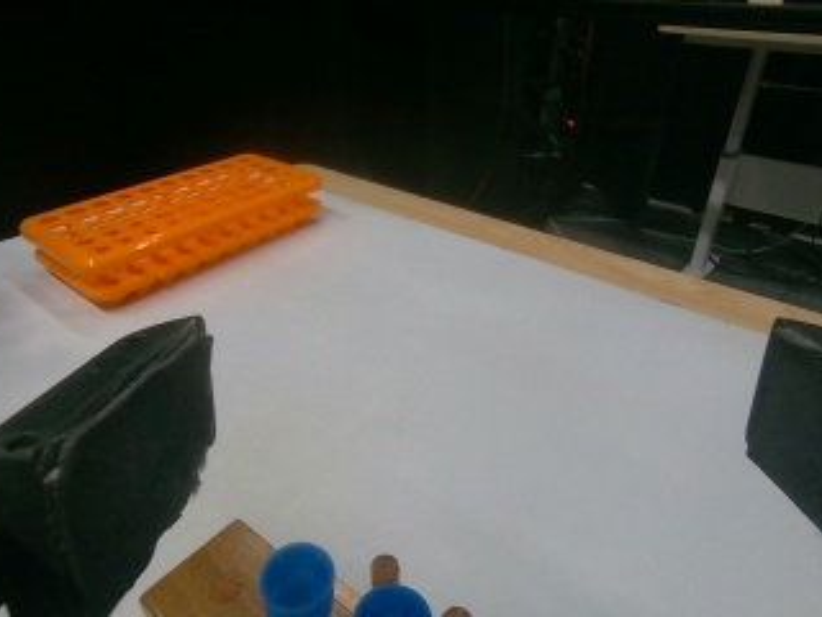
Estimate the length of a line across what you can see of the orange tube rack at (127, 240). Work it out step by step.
Physical span ≈ 24.4 cm
Edges: (46, 269), (316, 186)
Apparent span = √((316 - 46)² + (269 - 186)²) = 282 px
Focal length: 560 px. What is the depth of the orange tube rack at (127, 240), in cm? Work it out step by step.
Depth = focal length · physical span / apparent span = 560 · 24.4 / 282 = 48.5 cm
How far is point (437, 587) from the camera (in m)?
0.251
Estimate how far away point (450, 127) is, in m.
1.625
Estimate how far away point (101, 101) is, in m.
0.969
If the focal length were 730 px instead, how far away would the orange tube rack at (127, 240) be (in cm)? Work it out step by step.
Depth = focal length · physical span / apparent span = 730 · 24.4 / 282 = 63.2 cm
